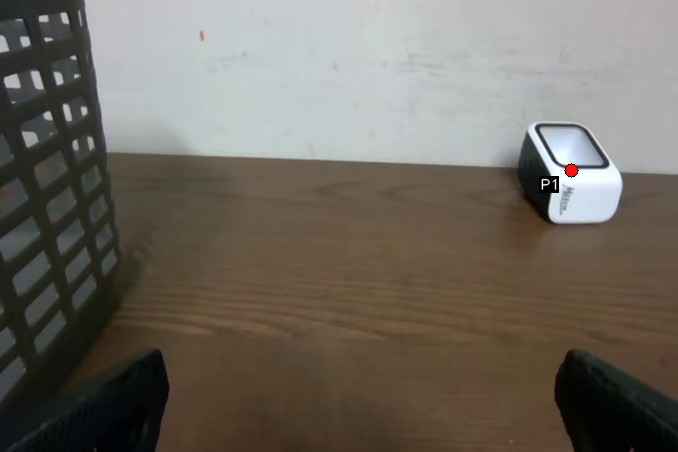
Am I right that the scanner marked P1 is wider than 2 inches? Yes
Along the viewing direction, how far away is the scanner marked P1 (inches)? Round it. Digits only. 18
